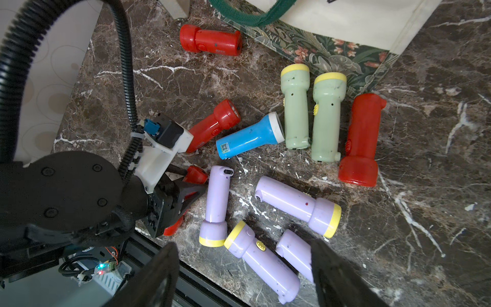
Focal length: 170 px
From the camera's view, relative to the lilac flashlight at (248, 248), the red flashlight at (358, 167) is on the right.
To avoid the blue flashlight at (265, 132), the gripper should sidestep left.
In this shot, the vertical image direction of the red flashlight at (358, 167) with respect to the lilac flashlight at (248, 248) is up.
